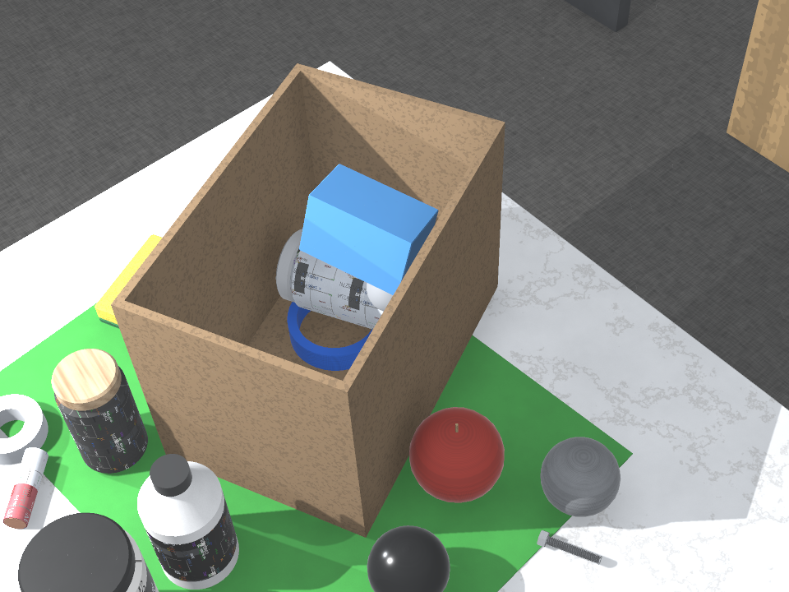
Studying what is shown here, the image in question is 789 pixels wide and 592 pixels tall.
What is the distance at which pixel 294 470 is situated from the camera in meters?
0.961

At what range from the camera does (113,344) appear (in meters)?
1.138

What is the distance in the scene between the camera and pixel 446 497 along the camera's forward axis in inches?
38.61

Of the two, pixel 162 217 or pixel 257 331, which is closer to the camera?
pixel 257 331

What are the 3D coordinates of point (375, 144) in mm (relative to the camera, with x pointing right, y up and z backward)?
(-18, 139, -1075)

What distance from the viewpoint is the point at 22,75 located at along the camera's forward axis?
7.818 ft

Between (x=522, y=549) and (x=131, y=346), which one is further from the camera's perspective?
(x=522, y=549)

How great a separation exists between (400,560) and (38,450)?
353mm

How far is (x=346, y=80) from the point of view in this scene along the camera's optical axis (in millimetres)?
1035

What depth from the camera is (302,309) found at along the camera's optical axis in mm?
1134

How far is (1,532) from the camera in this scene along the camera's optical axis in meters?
1.017

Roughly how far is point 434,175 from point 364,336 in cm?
17.2

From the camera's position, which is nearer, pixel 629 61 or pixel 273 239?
pixel 273 239

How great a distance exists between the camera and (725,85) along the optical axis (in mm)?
2278

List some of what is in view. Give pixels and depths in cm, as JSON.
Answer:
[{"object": "bolt", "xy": [567, 548], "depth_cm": 97.5}, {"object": "box", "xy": [365, 228], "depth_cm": 94.6}]

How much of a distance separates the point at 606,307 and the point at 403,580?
1.222 ft

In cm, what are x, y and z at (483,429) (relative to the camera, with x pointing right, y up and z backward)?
(7.4, -11.2, -98.0)

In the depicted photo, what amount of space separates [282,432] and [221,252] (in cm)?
18.3
